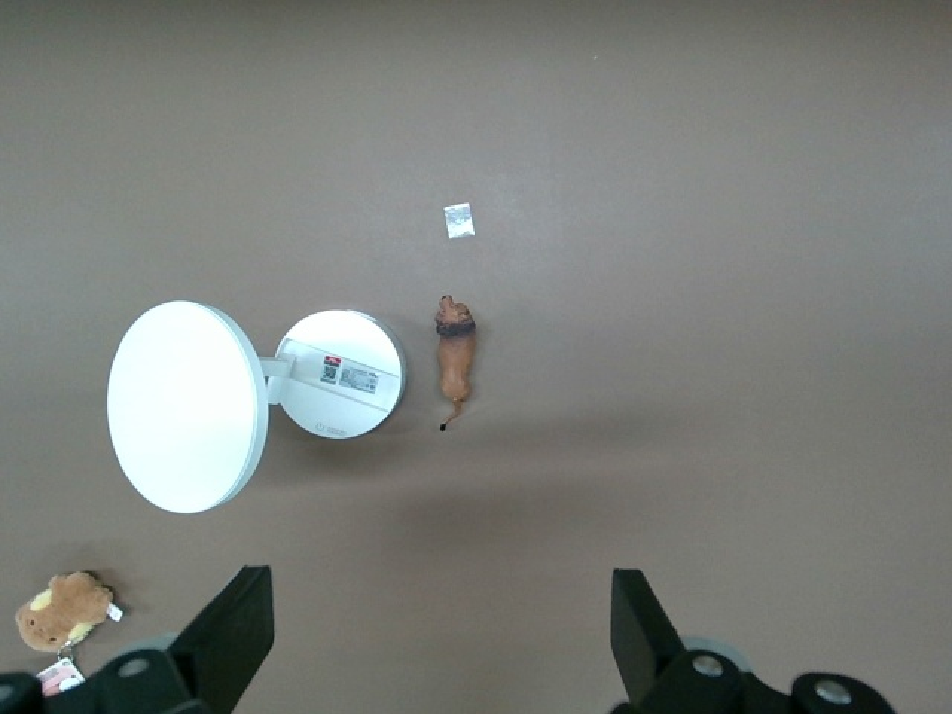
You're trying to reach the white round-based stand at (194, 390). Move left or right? left
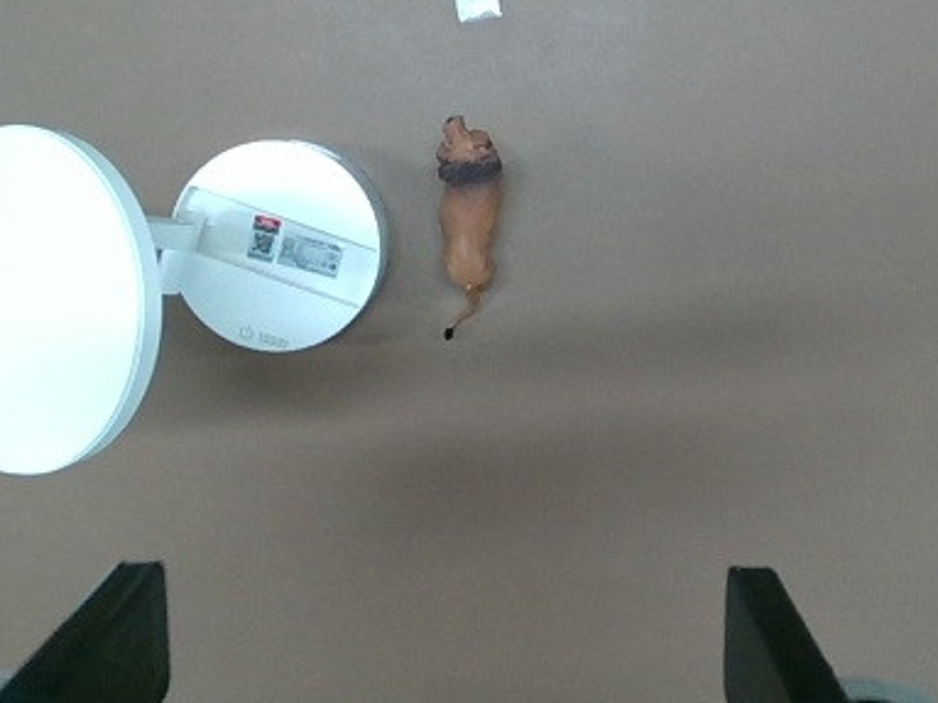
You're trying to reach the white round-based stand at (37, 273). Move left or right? left
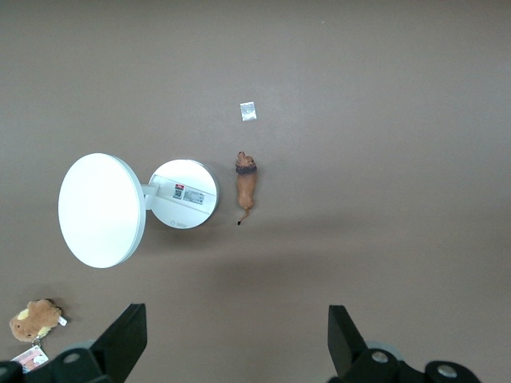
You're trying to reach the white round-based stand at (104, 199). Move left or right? left
